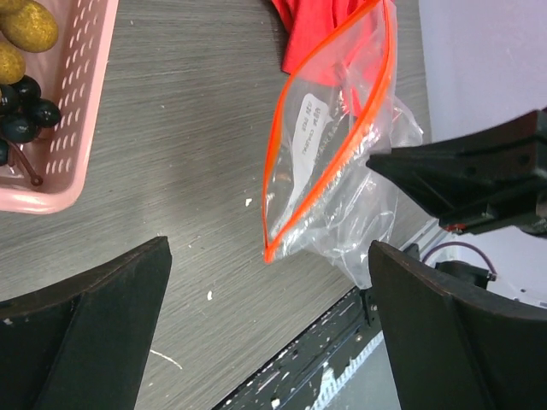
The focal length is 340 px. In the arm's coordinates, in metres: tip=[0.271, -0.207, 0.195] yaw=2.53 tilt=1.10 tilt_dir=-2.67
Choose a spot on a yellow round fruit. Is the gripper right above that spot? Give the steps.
Yellow round fruit: at (15, 72)
Spot straight below the gripper: (124, 229)
Error right in the image ≈ -0.082 m
Error up in the image ≈ 0.089 m
Image right, in the arm's axes = (cos(yaw), sin(yaw)) = (cos(2.53), sin(2.53)) = (-0.819, 0.574)
Image up, in the arm's axes = (-sin(yaw), cos(yaw)) = (-0.574, -0.819)
Move = error right × image right + error up × image up = -0.082 × (-0.819, 0.574) + 0.089 × (-0.574, -0.819) = (0.016, -0.120) m
New position = tip + move = (0.271, -0.207) + (0.016, -0.120) = (0.287, -0.327) m
Distance to move = √(0.016² + (-0.120)²) = 0.121 m
Lined up (within 0.02 m)? 0.121 ≥ 0.02, so no
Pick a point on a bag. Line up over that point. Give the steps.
Bag: at (335, 85)
Spot straight below the gripper: (124, 229)
Error right in the image ≈ 0.109 m
Error up in the image ≈ 0.114 m
Image right, in the arm's axes = (cos(yaw), sin(yaw)) = (cos(2.53), sin(2.53)) = (-0.819, 0.574)
Image up, in the arm's axes = (-sin(yaw), cos(yaw)) = (-0.574, -0.819)
Move = error right × image right + error up × image up = 0.109 × (-0.819, 0.574) + 0.114 × (-0.574, -0.819) = (-0.155, -0.031) m
New position = tip + move = (0.271, -0.207) + (-0.155, -0.031) = (0.116, -0.238) m
Distance to move = √((-0.155)² + (-0.031)²) = 0.158 m
Lined up already (within 0.02 m)? 0.158 ≥ 0.02, so no
